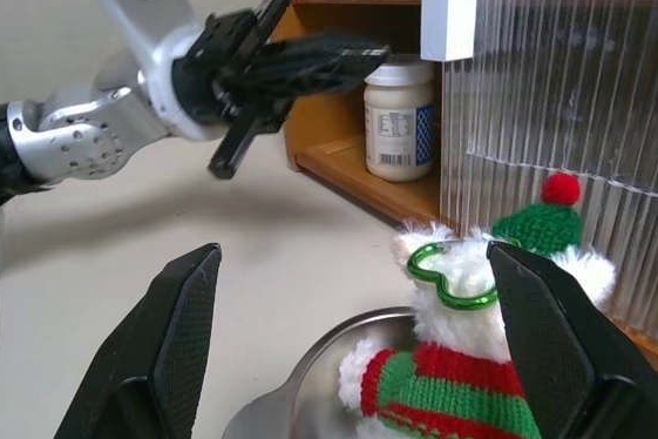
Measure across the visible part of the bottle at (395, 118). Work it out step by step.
True span ~ 5.2 cm
Edge pixels: (366, 118), (432, 118)
Span in the image = 432 - 366 = 66 px
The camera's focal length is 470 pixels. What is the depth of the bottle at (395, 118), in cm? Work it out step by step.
Depth = focal length * true span / span in the image = 470 * 5.2 / 66 = 37.0 cm
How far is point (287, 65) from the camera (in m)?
0.226
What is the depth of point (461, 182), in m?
0.288
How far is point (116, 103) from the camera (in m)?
0.282
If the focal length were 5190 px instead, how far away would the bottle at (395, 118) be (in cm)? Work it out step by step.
Depth = focal length * true span / span in the image = 5190 * 5.2 / 66 = 408.9 cm
